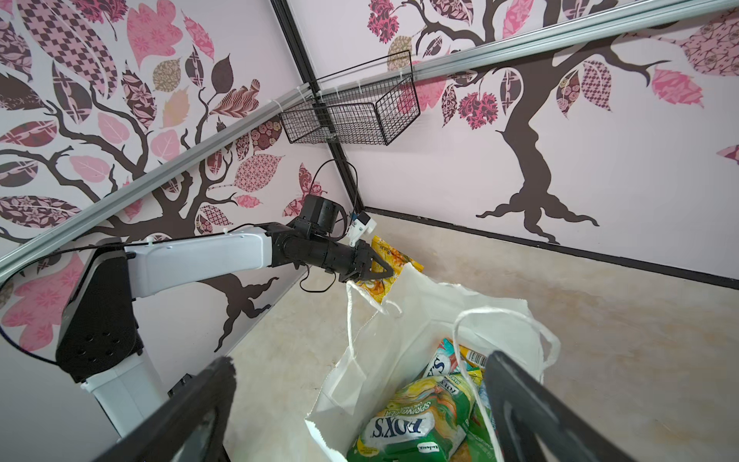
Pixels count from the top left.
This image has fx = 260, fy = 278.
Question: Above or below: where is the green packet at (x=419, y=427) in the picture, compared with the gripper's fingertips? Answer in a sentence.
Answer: The green packet at (x=419, y=427) appears below the gripper's fingertips in the picture.

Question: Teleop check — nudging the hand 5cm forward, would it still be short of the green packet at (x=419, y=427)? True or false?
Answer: true

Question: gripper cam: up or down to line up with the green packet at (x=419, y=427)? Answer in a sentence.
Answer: In the camera picture, the jaws need to travel toward the green packet at (x=419, y=427) by going down.

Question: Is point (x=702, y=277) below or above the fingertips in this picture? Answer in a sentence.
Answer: In the picture, point (x=702, y=277) is above the fingertips.

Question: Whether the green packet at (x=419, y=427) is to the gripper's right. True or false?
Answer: true

